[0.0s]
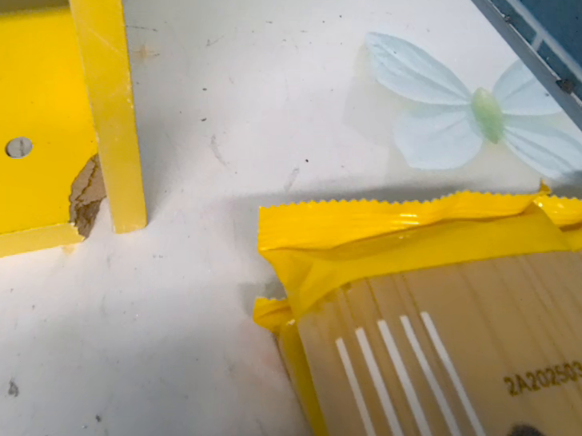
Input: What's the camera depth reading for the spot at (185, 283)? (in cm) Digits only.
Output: 18.6
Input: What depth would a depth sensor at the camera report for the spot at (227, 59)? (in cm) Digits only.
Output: 24.7
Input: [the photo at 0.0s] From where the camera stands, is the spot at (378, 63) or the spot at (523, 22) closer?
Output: spot at (378, 63)
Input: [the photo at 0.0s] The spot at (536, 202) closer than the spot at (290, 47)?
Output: Yes.
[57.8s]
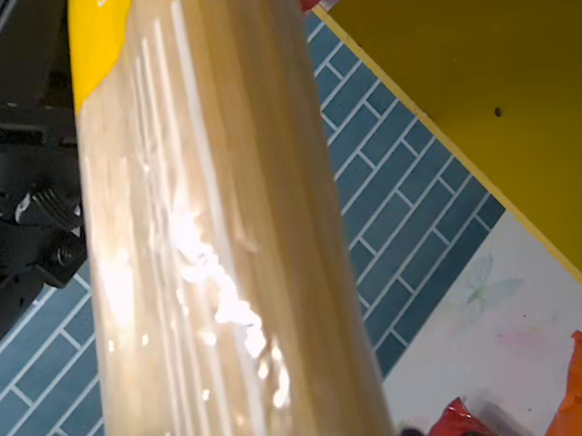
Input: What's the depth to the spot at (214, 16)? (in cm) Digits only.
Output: 7.9
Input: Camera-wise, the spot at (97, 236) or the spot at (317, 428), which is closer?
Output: spot at (317, 428)
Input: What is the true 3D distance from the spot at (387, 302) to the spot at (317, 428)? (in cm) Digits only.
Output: 80.3
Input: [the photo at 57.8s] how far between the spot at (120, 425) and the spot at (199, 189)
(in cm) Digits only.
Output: 4.3
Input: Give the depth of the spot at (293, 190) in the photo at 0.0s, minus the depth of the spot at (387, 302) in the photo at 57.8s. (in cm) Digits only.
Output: -64.2
